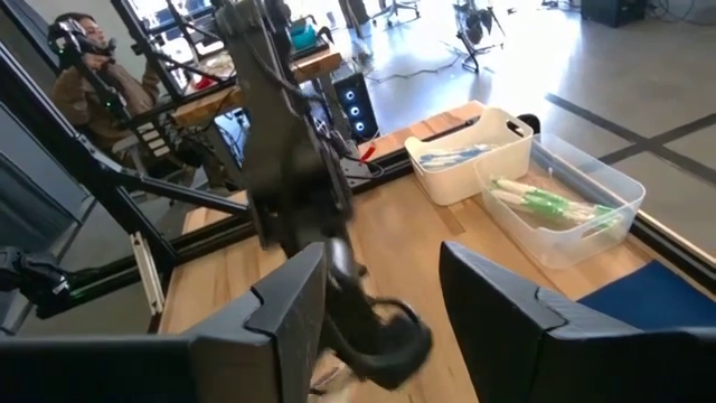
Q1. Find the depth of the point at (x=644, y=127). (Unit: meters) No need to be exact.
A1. The point at (x=644, y=127) has a depth from the camera of 1.88 m.

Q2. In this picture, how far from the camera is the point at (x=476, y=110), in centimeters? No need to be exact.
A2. Looking through the camera, the point at (x=476, y=110) is about 86 cm away.

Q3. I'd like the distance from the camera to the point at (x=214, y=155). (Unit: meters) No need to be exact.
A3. From where the picture was taken, the point at (x=214, y=155) is about 1.89 m away.

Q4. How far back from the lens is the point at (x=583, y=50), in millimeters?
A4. In this image, the depth of the point at (x=583, y=50) is roughly 2743 mm.

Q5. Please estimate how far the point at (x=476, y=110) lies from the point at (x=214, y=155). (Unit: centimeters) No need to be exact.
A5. The straight-line distance between the point at (x=476, y=110) and the point at (x=214, y=155) is 145 cm.

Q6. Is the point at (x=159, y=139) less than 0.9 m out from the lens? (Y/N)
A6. N

